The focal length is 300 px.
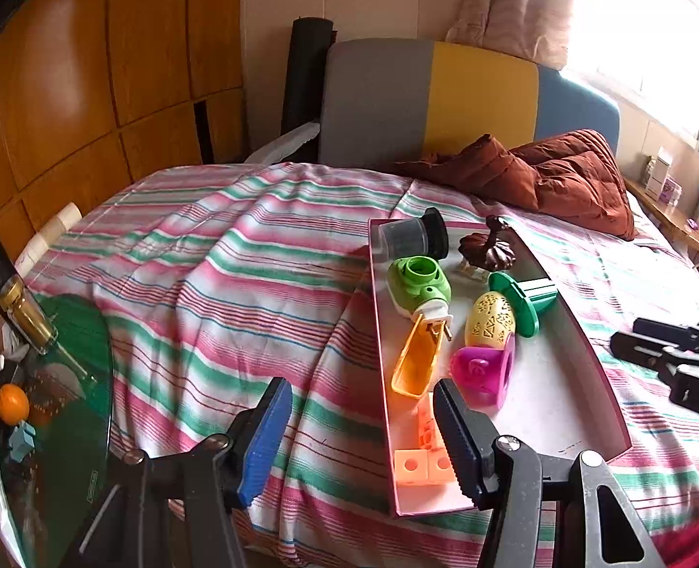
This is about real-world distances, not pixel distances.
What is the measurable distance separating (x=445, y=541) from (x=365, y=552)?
50 millimetres

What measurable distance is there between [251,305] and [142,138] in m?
0.904

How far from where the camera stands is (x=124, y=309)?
26.9 cm

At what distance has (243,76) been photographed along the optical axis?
114.1 cm

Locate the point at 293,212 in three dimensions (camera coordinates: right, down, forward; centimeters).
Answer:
(-8.2, -10.5, 42.4)

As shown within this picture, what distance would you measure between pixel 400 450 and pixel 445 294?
0.449 ft

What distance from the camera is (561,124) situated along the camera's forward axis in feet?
2.409

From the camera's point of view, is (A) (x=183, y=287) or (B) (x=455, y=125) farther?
(B) (x=455, y=125)

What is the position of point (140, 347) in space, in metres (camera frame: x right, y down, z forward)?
(-0.195, 0.055, 0.224)

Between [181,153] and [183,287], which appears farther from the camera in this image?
[181,153]

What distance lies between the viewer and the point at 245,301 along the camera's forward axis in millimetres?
290

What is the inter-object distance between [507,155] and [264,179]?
42.8 centimetres

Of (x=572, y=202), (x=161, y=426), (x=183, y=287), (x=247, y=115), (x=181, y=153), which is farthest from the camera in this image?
(x=247, y=115)

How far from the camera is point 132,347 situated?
22.2 cm

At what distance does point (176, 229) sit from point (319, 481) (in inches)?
16.16

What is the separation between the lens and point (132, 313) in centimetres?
26.9

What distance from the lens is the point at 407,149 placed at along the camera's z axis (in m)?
0.960

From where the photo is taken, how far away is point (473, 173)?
448 millimetres

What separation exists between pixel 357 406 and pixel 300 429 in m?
0.045

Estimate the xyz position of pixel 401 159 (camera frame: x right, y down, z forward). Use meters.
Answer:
(0.180, -0.442, 0.982)

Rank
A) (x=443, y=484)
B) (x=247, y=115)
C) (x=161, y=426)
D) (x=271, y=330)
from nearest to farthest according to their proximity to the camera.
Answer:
(x=443, y=484), (x=161, y=426), (x=271, y=330), (x=247, y=115)

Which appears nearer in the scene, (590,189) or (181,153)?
(590,189)

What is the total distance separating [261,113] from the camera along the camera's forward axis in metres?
1.258
